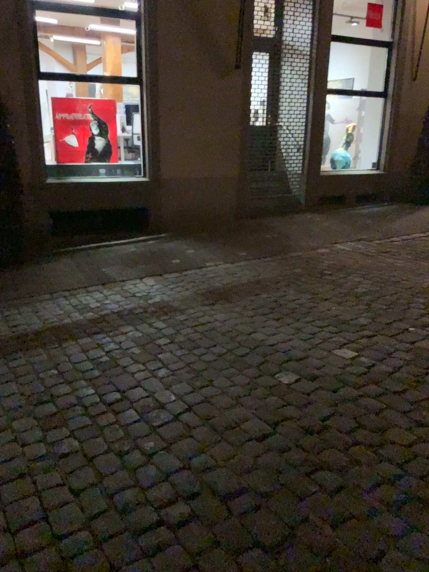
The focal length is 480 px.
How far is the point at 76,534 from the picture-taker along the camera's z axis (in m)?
1.81

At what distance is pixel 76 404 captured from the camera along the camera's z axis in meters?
2.76

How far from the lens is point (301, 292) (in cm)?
458

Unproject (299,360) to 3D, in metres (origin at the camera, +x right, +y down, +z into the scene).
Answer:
(0.57, 0.53, 3.17)

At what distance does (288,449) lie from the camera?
2.21 m

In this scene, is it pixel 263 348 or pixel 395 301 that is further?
pixel 395 301

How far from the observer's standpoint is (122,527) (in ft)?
5.97

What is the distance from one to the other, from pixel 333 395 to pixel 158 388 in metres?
1.02

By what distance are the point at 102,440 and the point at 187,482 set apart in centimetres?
57

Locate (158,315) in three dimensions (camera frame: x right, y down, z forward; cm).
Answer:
(-48, 31, 419)

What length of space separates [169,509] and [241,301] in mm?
2650

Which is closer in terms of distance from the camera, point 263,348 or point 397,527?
point 397,527

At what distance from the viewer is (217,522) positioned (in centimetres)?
180

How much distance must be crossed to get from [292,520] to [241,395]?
99cm

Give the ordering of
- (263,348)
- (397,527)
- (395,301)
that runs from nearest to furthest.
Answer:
1. (397,527)
2. (263,348)
3. (395,301)

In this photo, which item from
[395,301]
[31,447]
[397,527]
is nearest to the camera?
[397,527]

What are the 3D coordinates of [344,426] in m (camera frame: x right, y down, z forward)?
(0.65, 0.73, 2.36)

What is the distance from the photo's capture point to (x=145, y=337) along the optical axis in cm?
371

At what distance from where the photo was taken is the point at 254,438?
7.59 feet

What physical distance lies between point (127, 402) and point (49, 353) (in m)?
1.10

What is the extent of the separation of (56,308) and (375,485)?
3.48 m

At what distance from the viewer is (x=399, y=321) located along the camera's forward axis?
3.69 metres
